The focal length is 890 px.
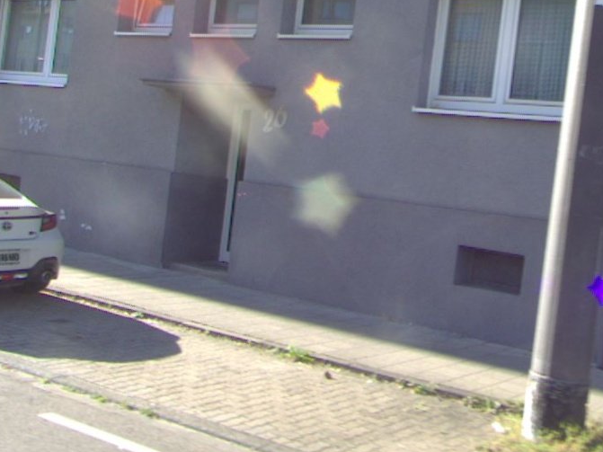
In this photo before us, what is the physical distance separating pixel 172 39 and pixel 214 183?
1971 mm

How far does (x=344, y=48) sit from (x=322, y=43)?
14.0 inches

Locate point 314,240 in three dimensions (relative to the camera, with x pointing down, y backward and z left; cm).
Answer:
(16, -1056, -18)

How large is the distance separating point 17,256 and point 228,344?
225 cm

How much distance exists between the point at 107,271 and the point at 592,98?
7.77 metres

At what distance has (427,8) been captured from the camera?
9.78 metres

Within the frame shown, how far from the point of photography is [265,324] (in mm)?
9173

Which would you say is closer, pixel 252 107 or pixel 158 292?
pixel 158 292

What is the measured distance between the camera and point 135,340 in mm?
8297

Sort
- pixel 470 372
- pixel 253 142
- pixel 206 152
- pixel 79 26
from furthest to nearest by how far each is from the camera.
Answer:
pixel 79 26, pixel 206 152, pixel 253 142, pixel 470 372

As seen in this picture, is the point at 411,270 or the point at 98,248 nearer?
the point at 411,270

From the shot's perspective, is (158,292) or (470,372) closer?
(470,372)

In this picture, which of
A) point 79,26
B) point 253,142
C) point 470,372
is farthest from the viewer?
point 79,26

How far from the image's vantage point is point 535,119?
30.0 ft

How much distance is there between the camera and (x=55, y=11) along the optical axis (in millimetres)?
14429

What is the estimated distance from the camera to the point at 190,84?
1207cm

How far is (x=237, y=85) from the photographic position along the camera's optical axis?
1092 centimetres

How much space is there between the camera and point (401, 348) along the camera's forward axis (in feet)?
28.0

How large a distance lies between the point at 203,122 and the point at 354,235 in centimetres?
338

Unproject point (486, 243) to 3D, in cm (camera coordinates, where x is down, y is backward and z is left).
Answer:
(17, -908, -193)

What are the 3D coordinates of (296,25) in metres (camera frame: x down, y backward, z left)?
(-2.43, -11.29, 0.04)

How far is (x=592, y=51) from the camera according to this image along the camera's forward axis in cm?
550

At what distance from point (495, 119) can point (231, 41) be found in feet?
13.2
